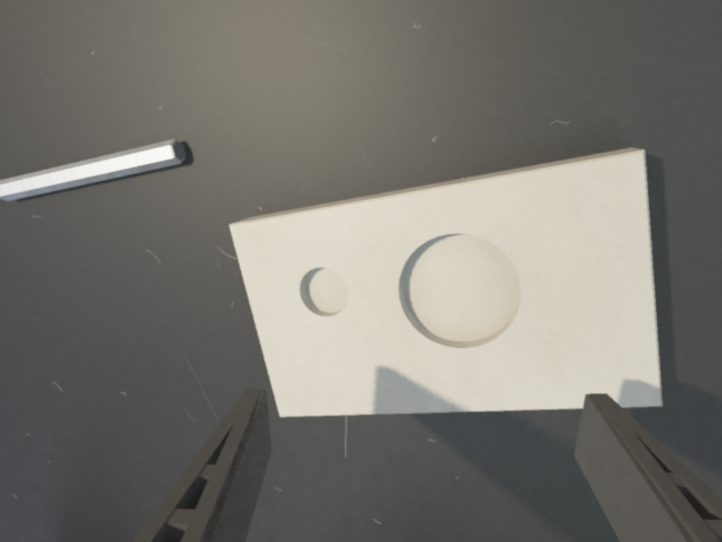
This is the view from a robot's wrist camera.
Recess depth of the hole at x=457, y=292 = 4mm
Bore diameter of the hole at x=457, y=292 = 30mm
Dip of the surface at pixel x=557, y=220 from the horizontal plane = 0 deg
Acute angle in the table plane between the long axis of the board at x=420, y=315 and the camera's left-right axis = 12 deg
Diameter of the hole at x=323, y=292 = 14mm
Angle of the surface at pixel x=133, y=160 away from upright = 89 deg
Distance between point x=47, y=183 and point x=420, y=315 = 126mm
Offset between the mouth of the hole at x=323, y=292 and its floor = 3mm
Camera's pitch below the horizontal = 67 deg
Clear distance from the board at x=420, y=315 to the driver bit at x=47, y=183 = 25mm
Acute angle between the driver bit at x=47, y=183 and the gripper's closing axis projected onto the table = 11 deg
